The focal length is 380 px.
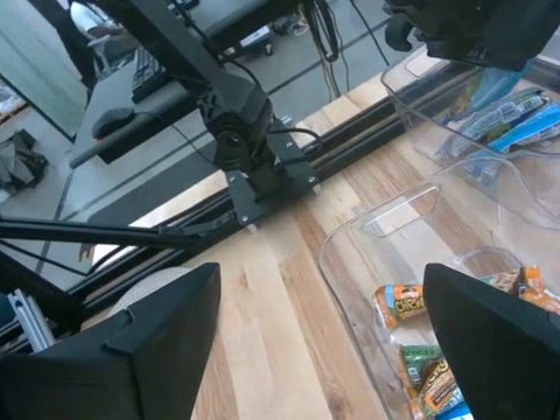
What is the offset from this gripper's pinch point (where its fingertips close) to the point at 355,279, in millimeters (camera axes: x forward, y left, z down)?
(299, -69, 56)

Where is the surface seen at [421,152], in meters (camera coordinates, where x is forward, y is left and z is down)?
(0.490, -0.185, -0.075)

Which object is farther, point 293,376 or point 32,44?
point 32,44

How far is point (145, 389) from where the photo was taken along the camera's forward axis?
64mm

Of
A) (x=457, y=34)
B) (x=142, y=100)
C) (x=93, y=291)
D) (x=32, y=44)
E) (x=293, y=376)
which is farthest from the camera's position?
(x=32, y=44)

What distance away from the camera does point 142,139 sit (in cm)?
92.2

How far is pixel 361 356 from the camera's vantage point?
0.349 m

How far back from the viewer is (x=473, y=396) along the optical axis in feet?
0.270

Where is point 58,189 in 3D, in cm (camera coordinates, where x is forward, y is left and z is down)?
(345.1, 200.0, -18.5)

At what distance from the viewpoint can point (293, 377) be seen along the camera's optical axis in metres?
0.366

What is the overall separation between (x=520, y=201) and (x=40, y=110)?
4.173m

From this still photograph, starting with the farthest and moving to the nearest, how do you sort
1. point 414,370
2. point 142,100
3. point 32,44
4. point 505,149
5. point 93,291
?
point 32,44 → point 142,100 → point 93,291 → point 505,149 → point 414,370

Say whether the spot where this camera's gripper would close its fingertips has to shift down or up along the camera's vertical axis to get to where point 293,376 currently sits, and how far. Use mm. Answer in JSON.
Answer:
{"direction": "down", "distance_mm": 143}

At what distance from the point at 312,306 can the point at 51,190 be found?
375.9 cm

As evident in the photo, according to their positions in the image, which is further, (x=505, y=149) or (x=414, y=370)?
(x=505, y=149)

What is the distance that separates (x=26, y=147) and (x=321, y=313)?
418.8 cm

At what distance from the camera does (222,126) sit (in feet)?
1.442

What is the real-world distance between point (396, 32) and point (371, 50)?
235.8 centimetres

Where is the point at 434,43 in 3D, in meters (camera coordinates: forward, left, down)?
(0.355, -0.147, -0.158)

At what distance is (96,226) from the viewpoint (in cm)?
49.9

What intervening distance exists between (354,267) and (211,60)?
280 millimetres

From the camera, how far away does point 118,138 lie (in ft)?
2.944

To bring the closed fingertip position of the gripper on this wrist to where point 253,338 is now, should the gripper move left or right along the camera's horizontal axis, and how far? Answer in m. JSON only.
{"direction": "left", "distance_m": 0.041}

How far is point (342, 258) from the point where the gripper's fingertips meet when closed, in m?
0.334

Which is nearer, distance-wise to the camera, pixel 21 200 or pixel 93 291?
pixel 93 291

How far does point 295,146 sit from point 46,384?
21.99 inches

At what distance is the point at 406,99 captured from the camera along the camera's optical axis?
54.8 centimetres
